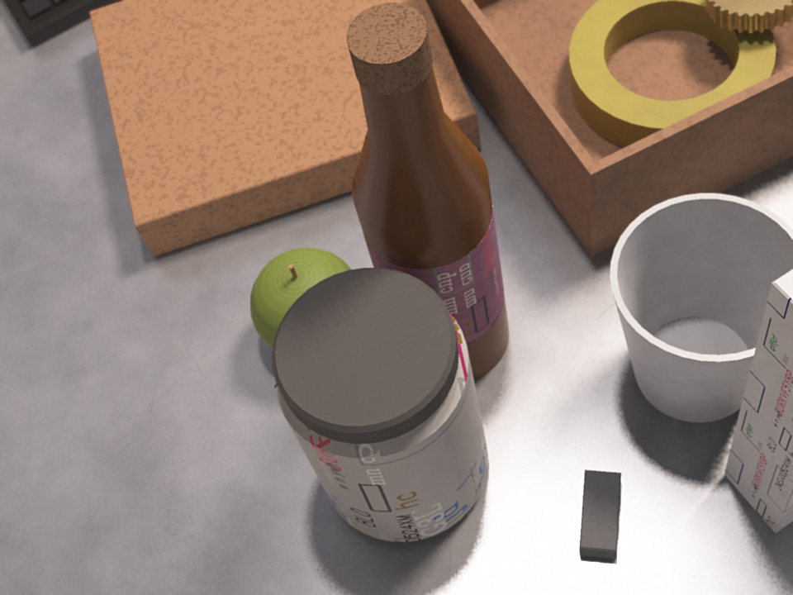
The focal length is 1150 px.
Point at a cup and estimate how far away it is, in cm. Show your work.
Pixel: (697, 298)
Edge pixels: (650, 401), (727, 195)
Size in the image = sqrt((727 - 650)^2 + (401 - 195)^2) = 220 px
True size ≈ 11.0 cm
Depth = focal length * true size / size in the image = 1150 * 11.0 / 220 = 57.5 cm
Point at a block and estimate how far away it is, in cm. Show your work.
Pixel: (600, 514)
Edge pixels: (597, 556), (603, 471)
Size in the image = sqrt((603 - 597)^2 + (556 - 471)^2) = 85 px
True size ≈ 4.1 cm
Depth = focal length * true size / size in the image = 1150 * 4.1 / 85 = 55.5 cm
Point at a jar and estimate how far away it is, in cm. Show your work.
Pixel: (382, 402)
Edge pixels: (289, 424), (474, 386)
Size in the image = sqrt((474 - 289)^2 + (424 - 386)^2) = 189 px
True size ≈ 8.0 cm
Depth = focal length * true size / size in the image = 1150 * 8.0 / 189 = 48.7 cm
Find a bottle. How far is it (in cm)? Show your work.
Pixel: (424, 181)
Edge pixels: (354, 202), (489, 183)
Size in the image = sqrt((489 - 354)^2 + (202 - 183)^2) = 136 px
True size ≈ 5.9 cm
Depth = focal length * true size / size in the image = 1150 * 5.9 / 136 = 49.9 cm
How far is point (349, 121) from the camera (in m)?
0.662
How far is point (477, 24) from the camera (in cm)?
63.1
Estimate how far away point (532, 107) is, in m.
0.606
